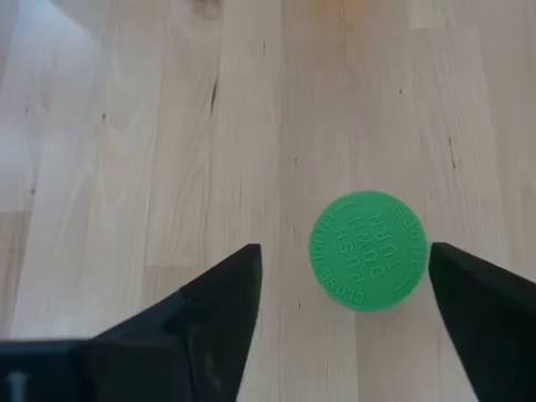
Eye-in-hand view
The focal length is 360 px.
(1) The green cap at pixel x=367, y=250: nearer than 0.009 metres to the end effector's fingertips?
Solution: no
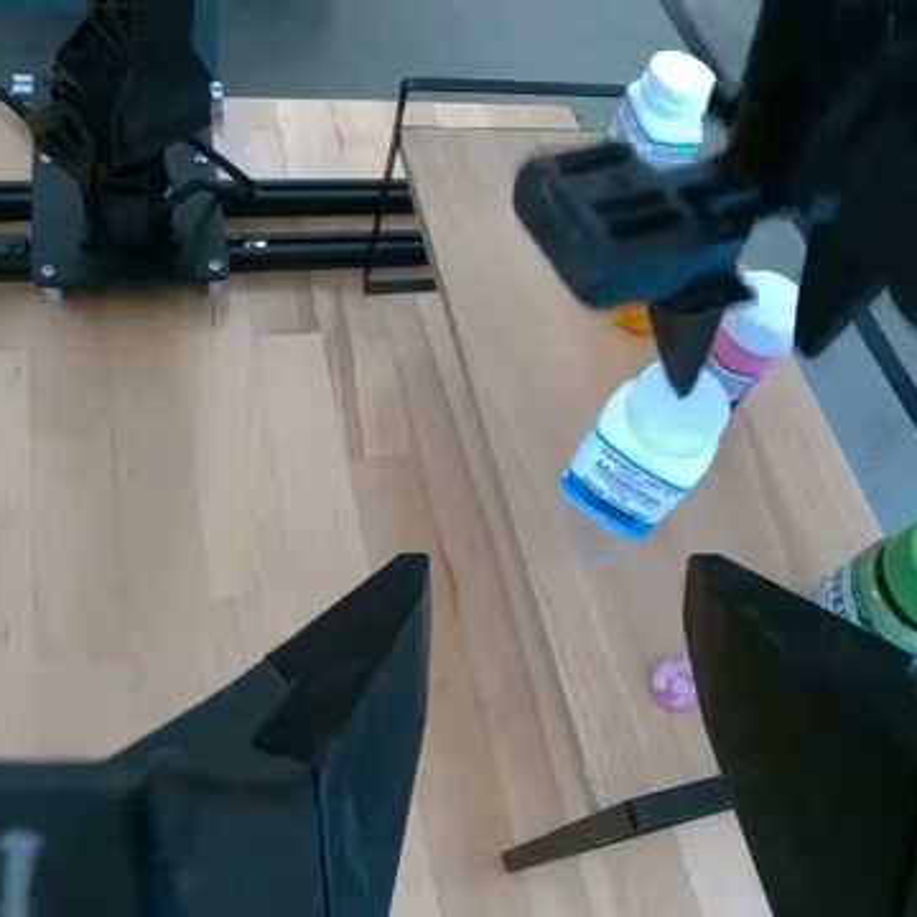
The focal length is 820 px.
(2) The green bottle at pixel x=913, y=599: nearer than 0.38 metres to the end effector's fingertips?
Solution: yes
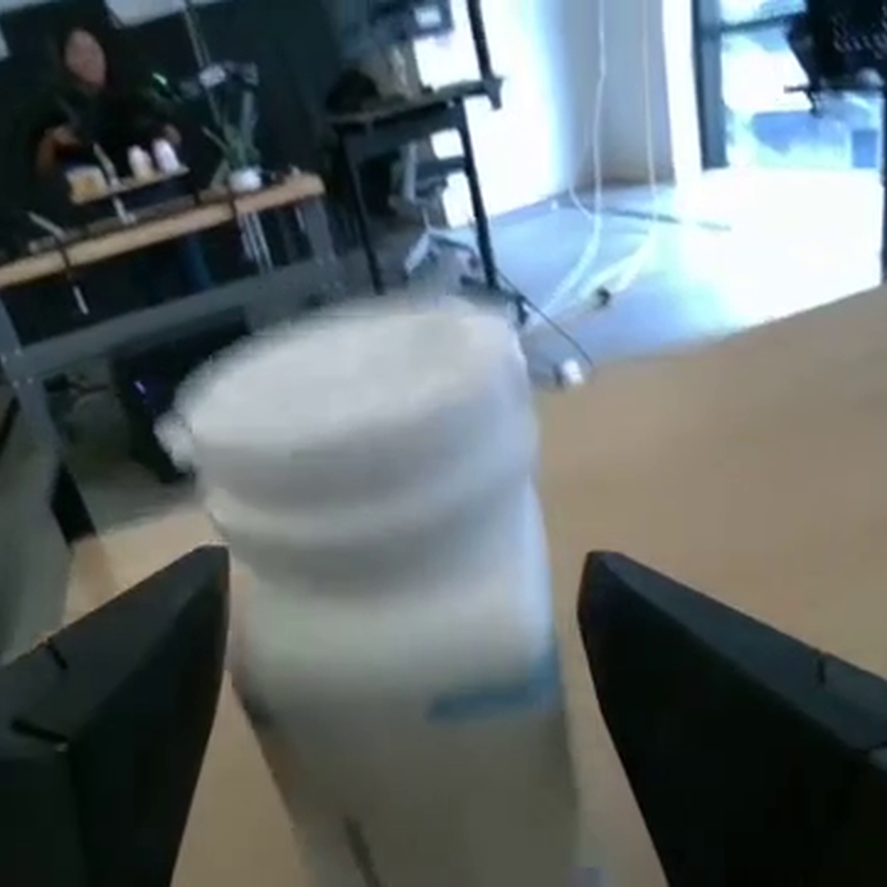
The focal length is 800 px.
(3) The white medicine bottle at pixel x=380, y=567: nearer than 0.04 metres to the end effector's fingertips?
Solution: yes
